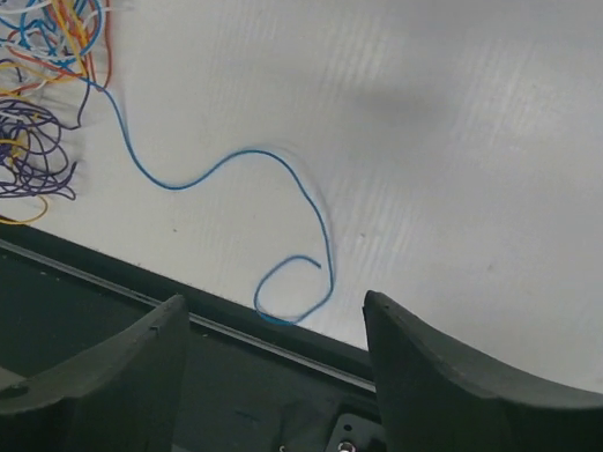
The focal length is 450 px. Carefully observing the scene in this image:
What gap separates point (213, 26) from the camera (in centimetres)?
27.7

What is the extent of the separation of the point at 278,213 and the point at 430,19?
0.146 m

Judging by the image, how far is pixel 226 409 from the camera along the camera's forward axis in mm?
371

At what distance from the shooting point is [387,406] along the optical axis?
120 millimetres

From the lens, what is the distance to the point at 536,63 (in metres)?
0.252

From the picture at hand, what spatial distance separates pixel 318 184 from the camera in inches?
11.71

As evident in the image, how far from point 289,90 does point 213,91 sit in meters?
0.050

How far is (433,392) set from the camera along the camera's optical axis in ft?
0.277

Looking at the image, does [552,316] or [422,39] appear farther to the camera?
[552,316]

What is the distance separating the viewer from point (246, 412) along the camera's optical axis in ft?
1.206

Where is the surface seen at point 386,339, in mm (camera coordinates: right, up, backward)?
(23, -30, -121)

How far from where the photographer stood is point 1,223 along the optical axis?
14.38 inches

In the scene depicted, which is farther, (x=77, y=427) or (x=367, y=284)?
(x=367, y=284)

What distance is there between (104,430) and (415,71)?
247 mm

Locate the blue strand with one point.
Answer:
[247, 152]

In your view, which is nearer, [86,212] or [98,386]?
[98,386]

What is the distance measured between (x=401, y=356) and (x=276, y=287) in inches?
8.99

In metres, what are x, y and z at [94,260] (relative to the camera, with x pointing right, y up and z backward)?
(-0.170, -0.028, -0.357)
